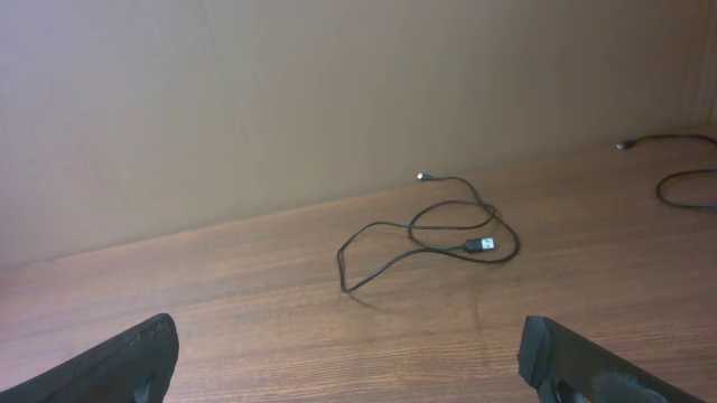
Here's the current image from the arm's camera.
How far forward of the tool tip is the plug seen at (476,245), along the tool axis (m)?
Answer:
Approximately 0.289 m.
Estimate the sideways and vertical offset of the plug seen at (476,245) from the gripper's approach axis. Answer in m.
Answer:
Right by 0.138 m and down by 0.150 m.
